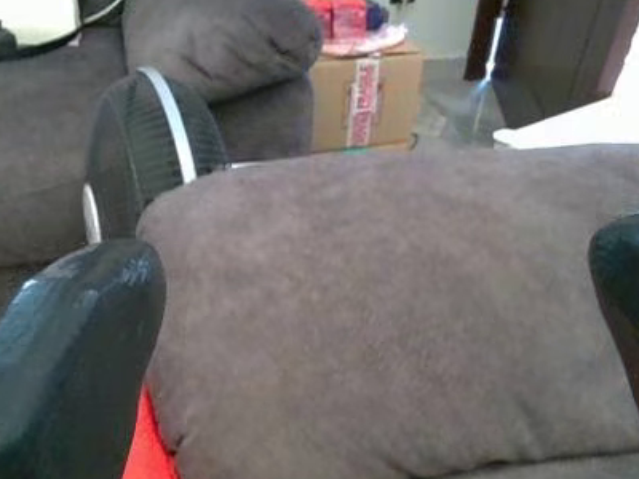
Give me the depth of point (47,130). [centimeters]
about 92.8 cm
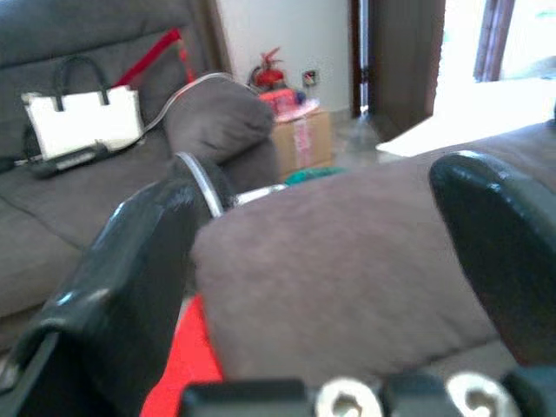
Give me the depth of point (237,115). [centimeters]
about 88.2 cm
